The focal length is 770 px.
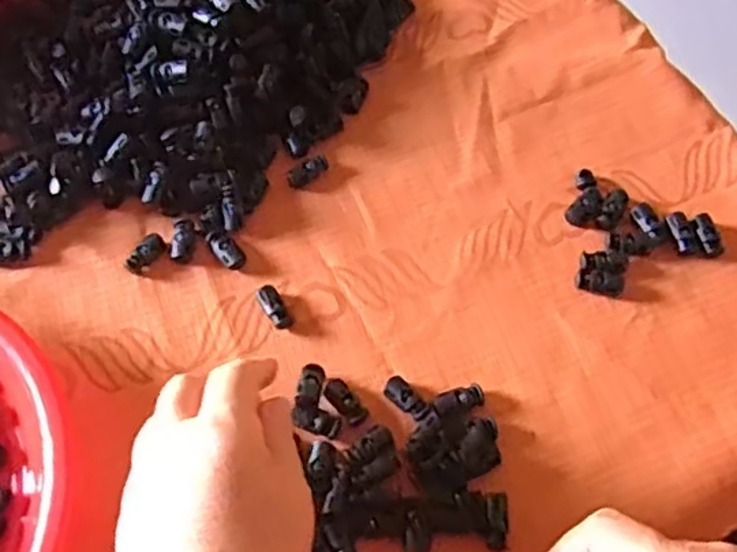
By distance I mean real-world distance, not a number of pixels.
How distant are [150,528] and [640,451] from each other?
255 mm

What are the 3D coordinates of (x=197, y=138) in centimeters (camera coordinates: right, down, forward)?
(-10.8, -8.7, 48.7)

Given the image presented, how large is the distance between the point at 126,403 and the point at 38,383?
0.159 feet

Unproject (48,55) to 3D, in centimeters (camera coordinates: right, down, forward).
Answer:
(-22.0, -15.1, 52.9)

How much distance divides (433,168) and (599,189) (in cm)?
10.7

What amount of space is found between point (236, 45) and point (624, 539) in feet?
1.22

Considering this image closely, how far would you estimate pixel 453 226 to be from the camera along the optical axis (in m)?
0.48

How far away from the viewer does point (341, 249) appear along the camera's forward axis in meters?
0.48

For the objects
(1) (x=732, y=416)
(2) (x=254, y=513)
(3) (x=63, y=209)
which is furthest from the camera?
(3) (x=63, y=209)

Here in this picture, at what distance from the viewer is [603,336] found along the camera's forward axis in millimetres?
448

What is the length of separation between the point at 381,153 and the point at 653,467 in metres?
0.25

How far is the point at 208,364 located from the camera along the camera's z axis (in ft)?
1.44

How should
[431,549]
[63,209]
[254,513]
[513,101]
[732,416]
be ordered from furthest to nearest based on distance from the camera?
[513,101], [63,209], [732,416], [431,549], [254,513]

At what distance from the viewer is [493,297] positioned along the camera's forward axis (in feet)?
1.50

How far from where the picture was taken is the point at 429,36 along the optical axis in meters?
0.56

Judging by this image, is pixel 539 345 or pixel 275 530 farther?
pixel 539 345

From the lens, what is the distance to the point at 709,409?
1.401 ft

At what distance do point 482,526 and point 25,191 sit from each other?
0.34 meters

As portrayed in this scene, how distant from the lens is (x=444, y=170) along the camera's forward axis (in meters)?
0.51

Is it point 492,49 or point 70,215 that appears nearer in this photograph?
point 70,215

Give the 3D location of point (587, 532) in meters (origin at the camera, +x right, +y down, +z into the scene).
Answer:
(0.089, 0.104, 0.312)

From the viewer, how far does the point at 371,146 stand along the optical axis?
0.51m

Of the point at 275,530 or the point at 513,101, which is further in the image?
the point at 513,101
